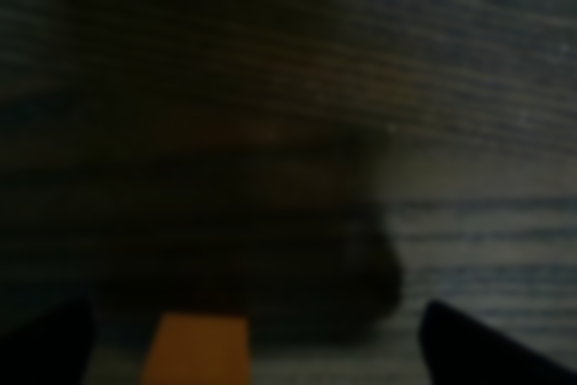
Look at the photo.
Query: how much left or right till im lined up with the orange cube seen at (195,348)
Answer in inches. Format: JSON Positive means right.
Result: {"right_in": -0.6}
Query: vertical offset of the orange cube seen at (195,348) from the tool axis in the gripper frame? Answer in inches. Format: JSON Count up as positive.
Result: {"up_in": -0.2}
